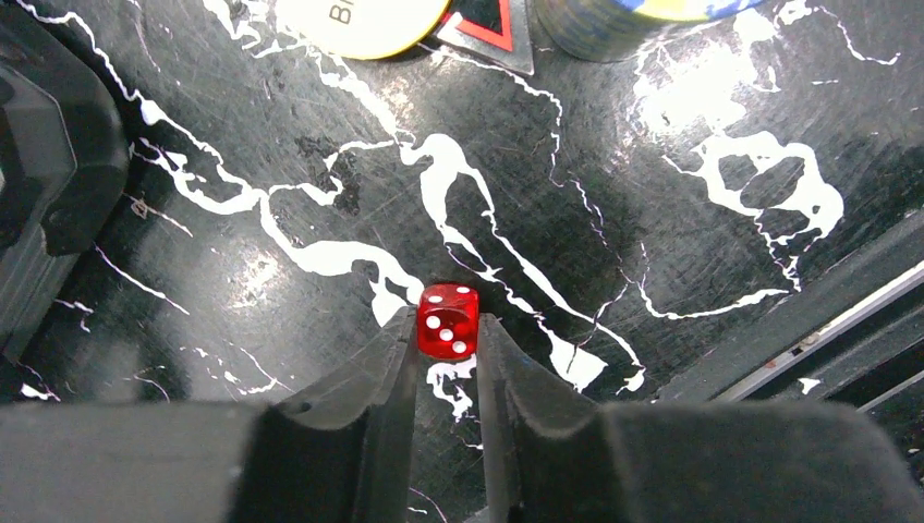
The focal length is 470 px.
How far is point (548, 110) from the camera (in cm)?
12.9
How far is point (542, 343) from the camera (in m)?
0.152
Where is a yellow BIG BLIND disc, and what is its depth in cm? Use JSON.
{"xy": [364, 29], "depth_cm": 11.6}
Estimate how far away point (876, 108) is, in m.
0.119
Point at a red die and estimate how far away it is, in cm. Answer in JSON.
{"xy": [447, 311], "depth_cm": 13.7}
